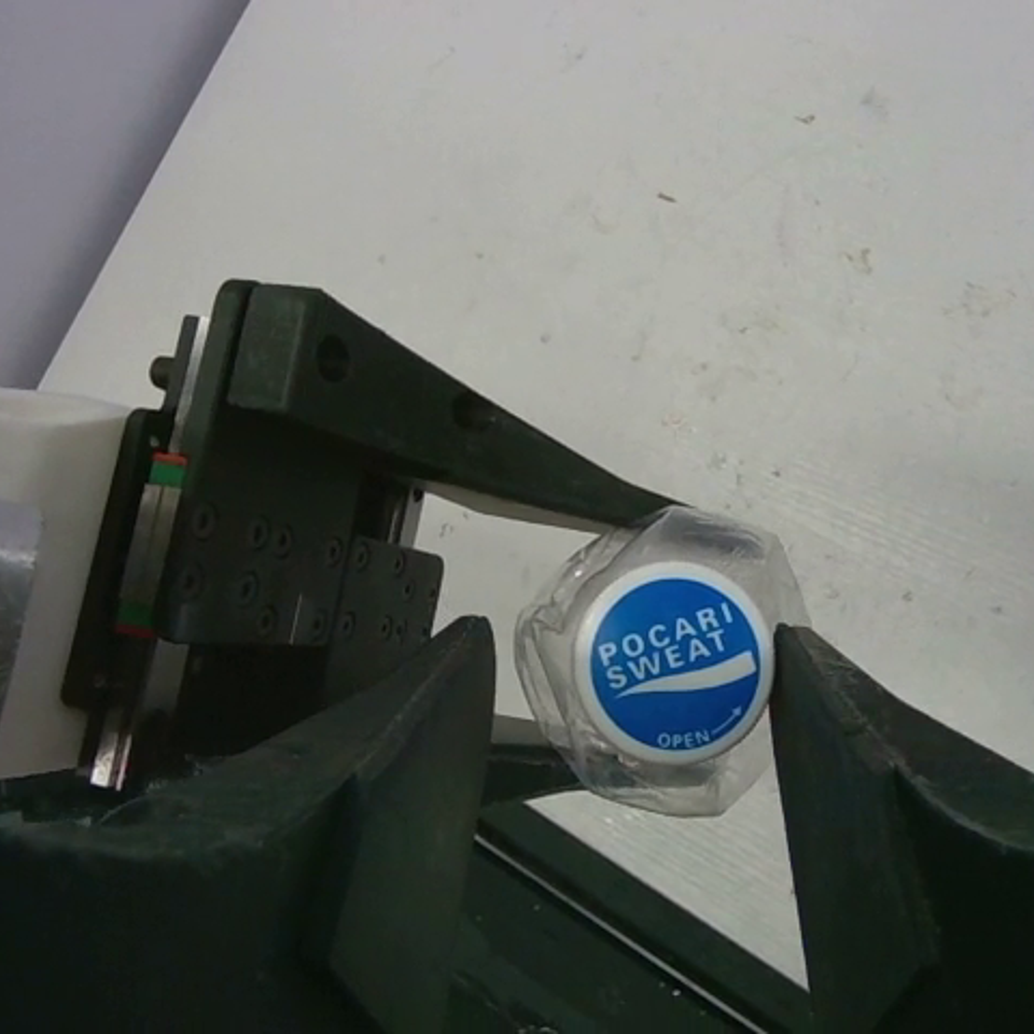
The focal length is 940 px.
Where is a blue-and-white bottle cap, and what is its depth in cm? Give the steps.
Position in the image: (675, 634)
Edges: (673, 561), (673, 763)
Size in the image = 763 − 561 = 202 px
Actual size ≈ 2.9 cm
Depth = focal length × actual size / size in the image = 940 × 2.9 / 202 = 13.5 cm
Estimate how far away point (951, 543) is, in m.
0.47
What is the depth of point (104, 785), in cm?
15.2
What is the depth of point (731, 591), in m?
0.14
